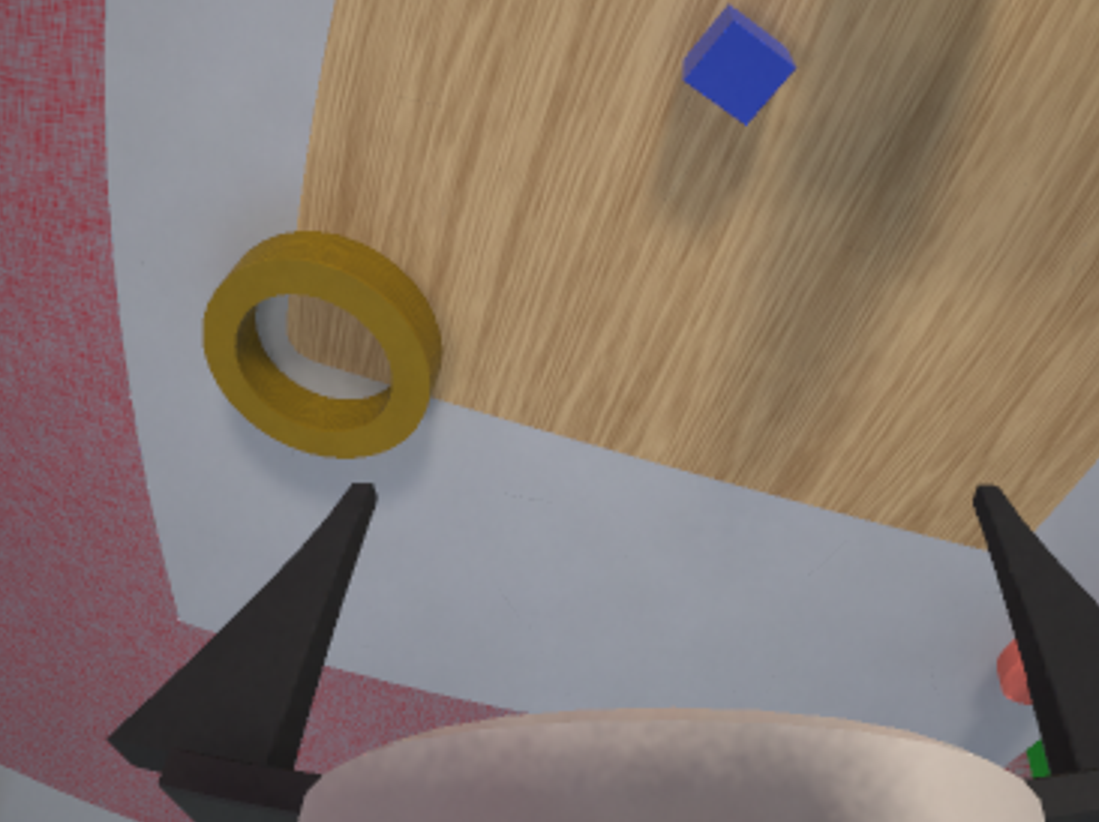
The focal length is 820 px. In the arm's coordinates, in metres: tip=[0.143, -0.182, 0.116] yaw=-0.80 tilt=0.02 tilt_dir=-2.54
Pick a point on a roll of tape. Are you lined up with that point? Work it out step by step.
Roll of tape: at (349, 286)
Going straight down, the gripper lands at: (677, 83)
Gap right in the image ≈ -0.131 m
Gap up in the image ≈ -0.072 m
Image right, in the arm's axes = (cos(yaw), sin(yaw)) = (cos(-0.80), sin(-0.80)) = (0.697, -0.717)
Image up, in the arm's axes = (-sin(yaw), cos(yaw)) = (0.717, 0.697)
Move = gap right * image right + gap up * image up = -0.131 * (0.697, -0.717) + (-0.072) * (0.717, 0.697) = (-0.143, 0.044) m
Goal = tip + move = (0.143, -0.182) + (-0.143, 0.044) = (0.000, -0.138) m
Length of the move = sqrt((-0.143)^2 + 0.044^2) = 0.150 m
Lined up (within 0.02 m)? 0.150 >= 0.02, so no
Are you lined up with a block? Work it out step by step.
Block: at (737, 64)
Going straight down, the gripper lands at: (677, 83)
Gap right in the image ≈ 0.020 m
Gap up in the image ≈ 0.015 m
Image right, in the arm's axes = (cos(yaw), sin(yaw)) = (cos(-0.80), sin(-0.80)) = (0.697, -0.717)
Image up, in the arm's axes = (-sin(yaw), cos(yaw)) = (0.717, 0.697)
Move = gap right * image right + gap up * image up = 0.020 * (0.697, -0.717) + 0.015 * (0.717, 0.697) = (0.025, -0.004) m
Goal = tip + move = (0.143, -0.182) + (0.025, -0.004) = (0.168, -0.186) m
Length of the move = sqrt(0.025^2 + (-0.004)^2) = 0.025 m
Lined up (within 0.02 m)? 0.025 >= 0.02, so no
